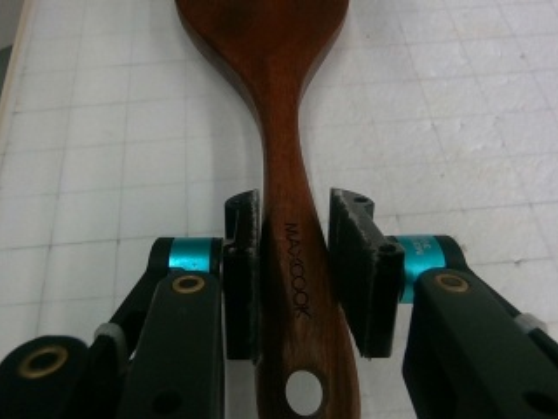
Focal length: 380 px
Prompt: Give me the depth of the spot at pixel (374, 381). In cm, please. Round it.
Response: 11

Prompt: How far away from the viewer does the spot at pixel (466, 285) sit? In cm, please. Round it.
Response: 7

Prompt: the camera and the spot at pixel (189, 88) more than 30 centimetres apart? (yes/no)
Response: No.

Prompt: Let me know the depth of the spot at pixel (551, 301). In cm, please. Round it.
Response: 12

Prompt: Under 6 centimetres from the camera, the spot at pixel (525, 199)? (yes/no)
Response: No.

